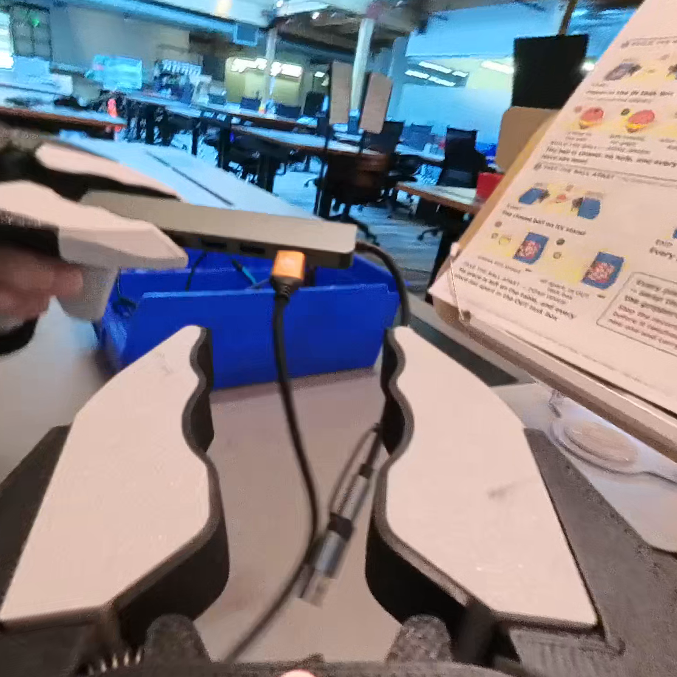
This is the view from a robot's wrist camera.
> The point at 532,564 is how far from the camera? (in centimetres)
In camera coordinates, the point at 532,564 has a depth of 6.9 cm.
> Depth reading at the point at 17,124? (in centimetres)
The estimated depth of the point at 17,124 from the camera is 254.1 cm.
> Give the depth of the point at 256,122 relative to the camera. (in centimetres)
From the viewpoint of this photo, the point at 256,122 is 446.8 cm away.
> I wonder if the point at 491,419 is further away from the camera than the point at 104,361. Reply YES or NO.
NO
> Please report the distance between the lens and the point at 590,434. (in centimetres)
The point at 590,434 has a depth from the camera of 48.8 cm.
